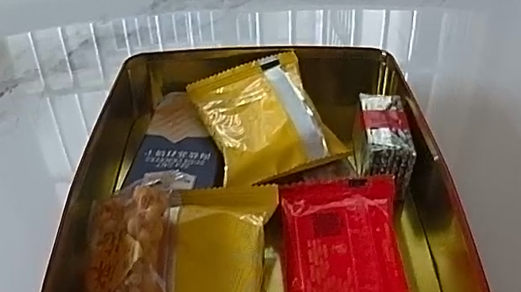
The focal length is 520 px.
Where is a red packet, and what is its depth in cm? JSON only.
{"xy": [349, 278], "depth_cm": 22.5}
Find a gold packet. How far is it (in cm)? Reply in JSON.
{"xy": [219, 272], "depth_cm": 23.2}
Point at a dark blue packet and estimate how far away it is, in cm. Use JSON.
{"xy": [171, 162], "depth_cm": 29.4}
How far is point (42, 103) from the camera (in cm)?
39.9
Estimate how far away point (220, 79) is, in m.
0.321
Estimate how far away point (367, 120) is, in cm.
28.2
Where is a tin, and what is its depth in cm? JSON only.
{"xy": [475, 278], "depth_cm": 18.9}
